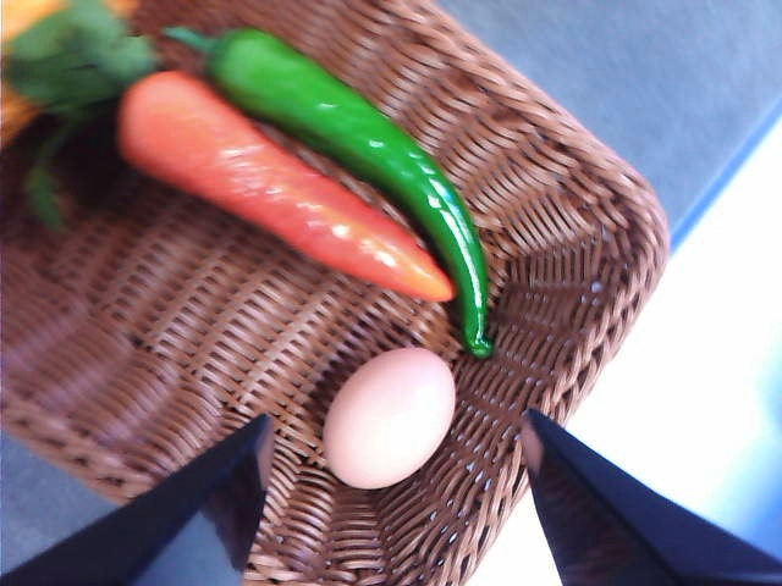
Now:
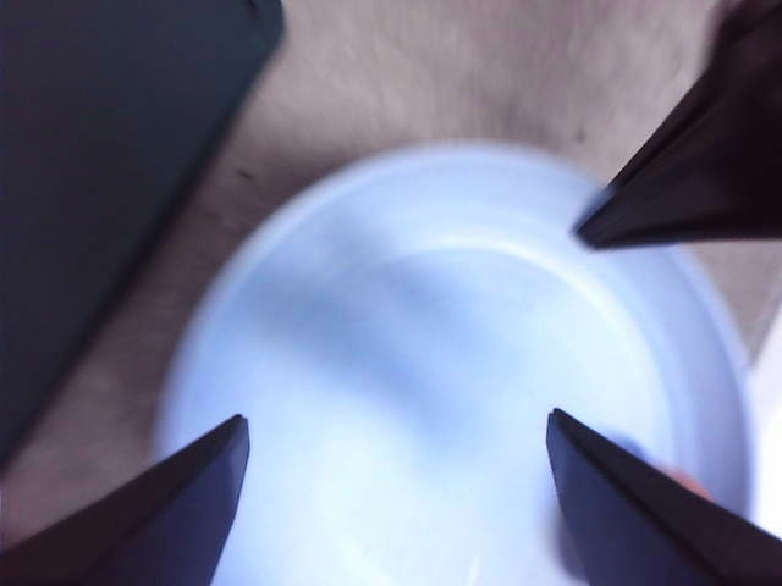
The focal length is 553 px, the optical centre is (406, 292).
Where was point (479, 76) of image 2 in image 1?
out of view
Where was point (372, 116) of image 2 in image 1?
out of view
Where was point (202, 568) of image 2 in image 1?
on the gripper
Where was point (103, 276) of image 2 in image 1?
out of view
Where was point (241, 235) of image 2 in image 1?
out of view
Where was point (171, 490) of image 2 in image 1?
on the gripper
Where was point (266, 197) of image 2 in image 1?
out of view
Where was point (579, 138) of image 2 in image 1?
out of view
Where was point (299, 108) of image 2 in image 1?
out of view
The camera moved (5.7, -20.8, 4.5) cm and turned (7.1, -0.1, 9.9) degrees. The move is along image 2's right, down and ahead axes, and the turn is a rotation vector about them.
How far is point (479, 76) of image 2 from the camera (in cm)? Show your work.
In image 1: out of view, so can't triangulate
Depth by eye ≈ 27.9 cm
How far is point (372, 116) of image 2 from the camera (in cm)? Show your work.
In image 1: out of view, so can't triangulate
Depth by eye ≈ 26.8 cm
